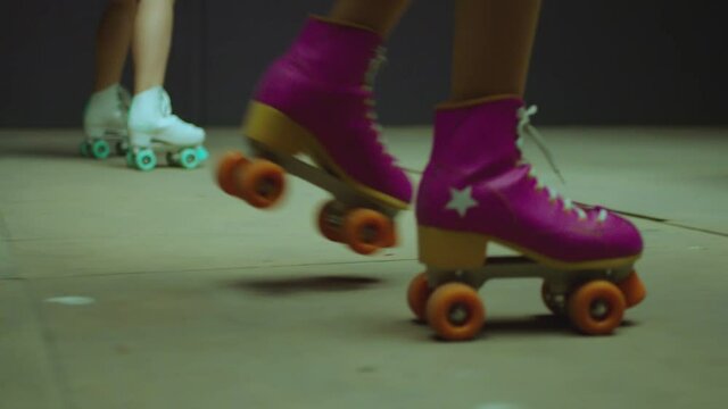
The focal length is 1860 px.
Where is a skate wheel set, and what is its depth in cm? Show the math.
Location: (557, 295)
Opposite edges: (407, 298), (644, 293)
Apparent span = √((644 - 407)² + (298 - 293)²) = 237 px
True span ≈ 27.2 cm
Distance = focal length · true span / apparent span = 1860 · 27.2 / 237 = 213.5 cm
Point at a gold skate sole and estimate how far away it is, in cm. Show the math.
Location: (477, 251)
Opposite edges: (420, 244), (634, 263)
Apparent span = √((634 - 420)² + (263 - 244)²) = 215 px
True span ≈ 24.6 cm
Distance = focal length · true span / apparent span = 1860 · 24.6 / 215 = 212.8 cm
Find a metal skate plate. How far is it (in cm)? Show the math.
Location: (526, 272)
Opposite edges: (428, 272), (628, 274)
Apparent span = √((628 - 428)² + (274 - 272)²) = 200 px
True span ≈ 23.4 cm
Distance = focal length · true span / apparent span = 1860 · 23.4 / 200 = 217.6 cm
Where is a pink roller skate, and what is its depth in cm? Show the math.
Location: (515, 220)
Opposite edges: (431, 159), (620, 320)
Apparent span = √((620 - 431)² + (320 - 159)²) = 248 px
True span ≈ 28.7 cm
Distance = focal length · true span / apparent span = 1860 · 28.7 / 248 = 215.2 cm
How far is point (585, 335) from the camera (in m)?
2.136
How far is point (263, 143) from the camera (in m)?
2.378
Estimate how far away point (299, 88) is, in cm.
237.9
